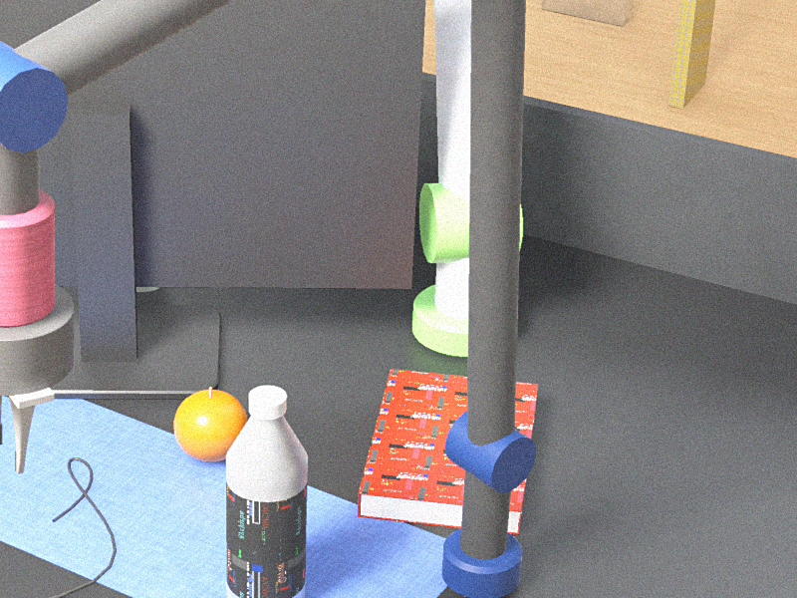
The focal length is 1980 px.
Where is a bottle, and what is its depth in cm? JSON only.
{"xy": [266, 503], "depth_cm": 159.9}
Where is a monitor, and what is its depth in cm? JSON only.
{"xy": [228, 175], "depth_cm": 191.0}
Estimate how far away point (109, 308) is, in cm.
194.5
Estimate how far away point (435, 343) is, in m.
2.027
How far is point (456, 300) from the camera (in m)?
2.019
